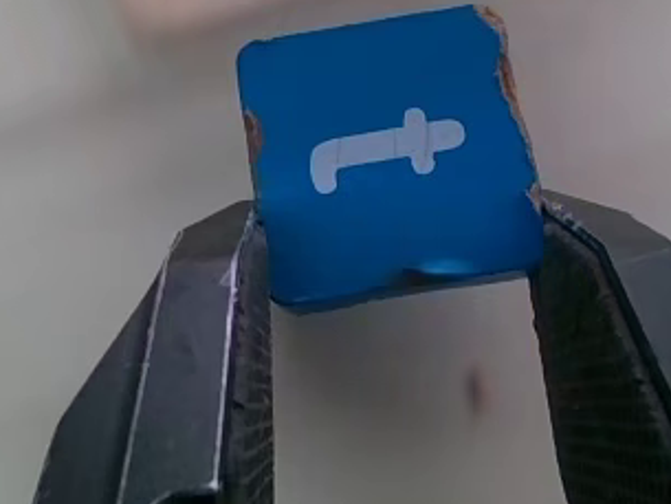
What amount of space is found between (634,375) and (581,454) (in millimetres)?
18

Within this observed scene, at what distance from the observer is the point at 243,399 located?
0.224 ft

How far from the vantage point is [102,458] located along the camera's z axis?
0.063m

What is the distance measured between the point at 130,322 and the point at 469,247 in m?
0.038

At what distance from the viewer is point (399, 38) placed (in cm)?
10.0

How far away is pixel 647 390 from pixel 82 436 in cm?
4.2

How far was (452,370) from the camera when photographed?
4.14 inches

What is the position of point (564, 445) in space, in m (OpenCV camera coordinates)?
(0.023, 0.019, 0.089)

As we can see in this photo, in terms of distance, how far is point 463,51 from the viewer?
9.9cm

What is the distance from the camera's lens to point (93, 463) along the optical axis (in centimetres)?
6.3

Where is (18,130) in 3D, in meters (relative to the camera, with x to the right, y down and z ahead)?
(-0.043, -0.017, 0.117)

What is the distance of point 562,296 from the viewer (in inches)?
3.50

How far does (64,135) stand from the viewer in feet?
0.383

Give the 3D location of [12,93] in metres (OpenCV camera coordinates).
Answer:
(-0.045, -0.022, 0.118)

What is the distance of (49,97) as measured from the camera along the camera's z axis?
0.118 meters

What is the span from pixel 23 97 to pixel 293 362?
53 millimetres

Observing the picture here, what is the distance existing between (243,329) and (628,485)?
0.108 feet

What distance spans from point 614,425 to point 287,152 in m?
0.045
